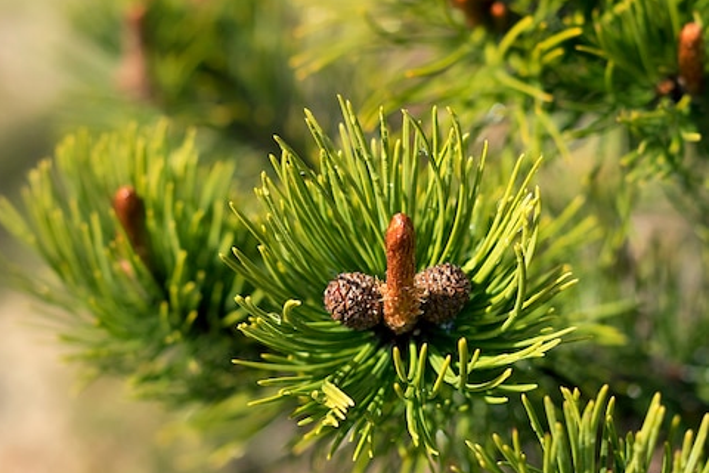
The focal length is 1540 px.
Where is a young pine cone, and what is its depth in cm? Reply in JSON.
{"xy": [442, 291], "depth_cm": 23.7}
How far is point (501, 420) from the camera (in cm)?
28.9
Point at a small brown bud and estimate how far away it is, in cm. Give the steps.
Pixel: (401, 275)
Edge pixels: (401, 215), (401, 331)
Span in pixels = 331 - 215 = 116 px
Actual span: about 1.8 cm
Depth = focal length * actual span / span in pixels = 1540 * 1.8 / 116 = 23.9 cm
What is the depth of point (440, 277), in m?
0.237
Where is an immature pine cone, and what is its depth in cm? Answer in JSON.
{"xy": [355, 300], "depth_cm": 23.7}
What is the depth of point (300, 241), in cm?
24.0
